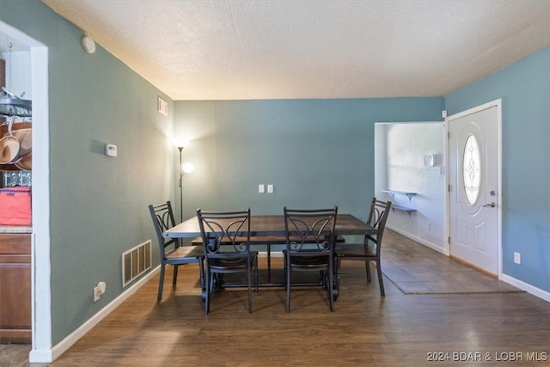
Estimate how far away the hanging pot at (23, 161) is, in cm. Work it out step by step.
Endpoints: (31, 152), (31, 171)
Actual size ≈ 14.1 cm
Apparent size = 171 - 152 = 19 px
Focal length ≈ 250 px
Distance = focal length × actual size / apparent size = 250 × 14.1 / 19 = 185.5 cm
